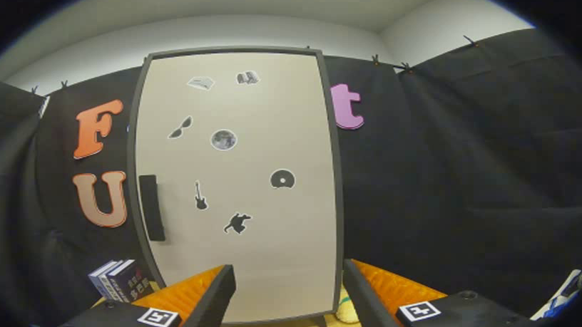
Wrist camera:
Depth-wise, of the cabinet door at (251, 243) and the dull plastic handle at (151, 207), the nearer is the dull plastic handle.
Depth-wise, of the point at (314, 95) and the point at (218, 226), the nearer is the point at (218, 226).
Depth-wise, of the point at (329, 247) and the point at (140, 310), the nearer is the point at (140, 310).
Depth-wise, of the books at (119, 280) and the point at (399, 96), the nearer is the books at (119, 280).
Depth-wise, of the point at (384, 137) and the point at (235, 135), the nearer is the point at (235, 135).
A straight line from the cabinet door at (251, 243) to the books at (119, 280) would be 19.5 in long.
